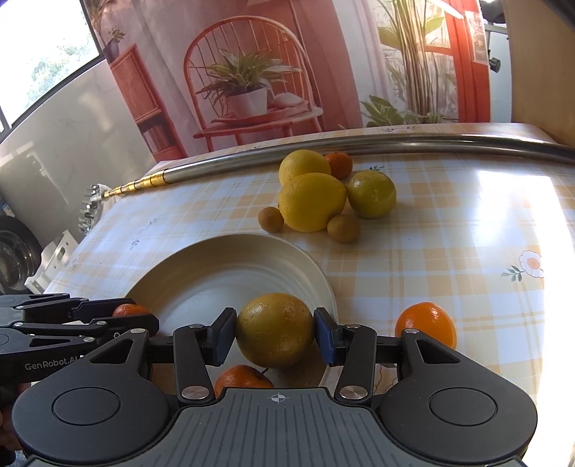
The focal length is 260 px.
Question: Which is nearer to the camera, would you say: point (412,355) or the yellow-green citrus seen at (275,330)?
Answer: Point (412,355), it seems.

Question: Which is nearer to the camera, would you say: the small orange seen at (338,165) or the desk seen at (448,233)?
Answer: The desk, it seems.

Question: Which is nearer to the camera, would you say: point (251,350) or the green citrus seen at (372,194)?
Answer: Point (251,350), it seems.

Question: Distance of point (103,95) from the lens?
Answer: About 97.2 centimetres from the camera.

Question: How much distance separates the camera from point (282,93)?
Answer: 72.2 centimetres.

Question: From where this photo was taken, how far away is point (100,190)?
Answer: About 65.4 centimetres.

